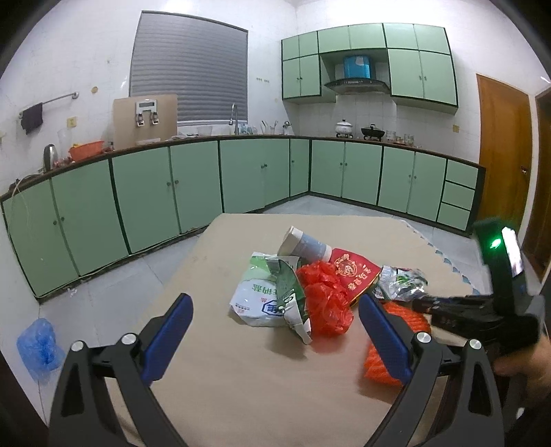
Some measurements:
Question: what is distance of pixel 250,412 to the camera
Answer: ~14.4 centimetres.

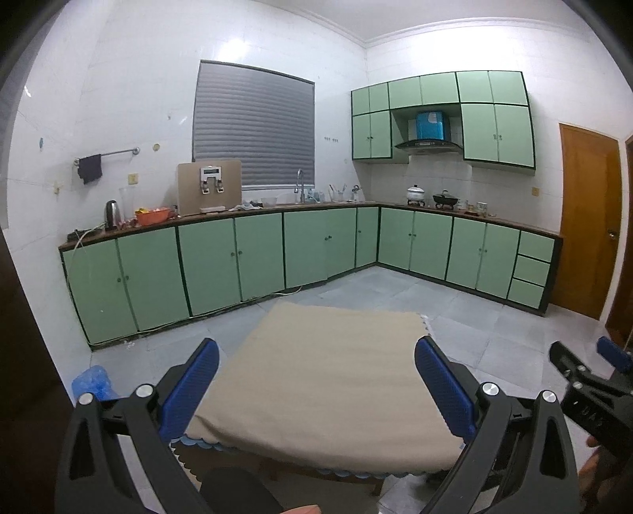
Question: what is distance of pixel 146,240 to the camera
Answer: ~130.3 centimetres.

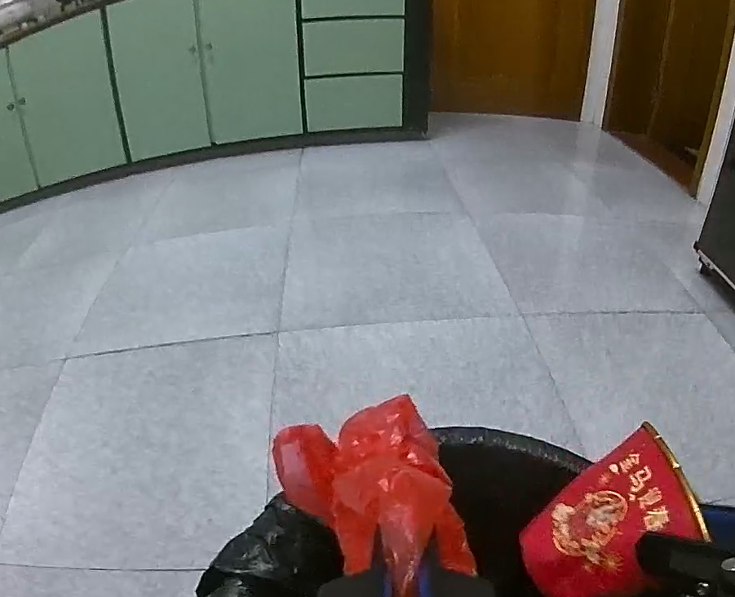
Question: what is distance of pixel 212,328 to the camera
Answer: ~101.2 centimetres.

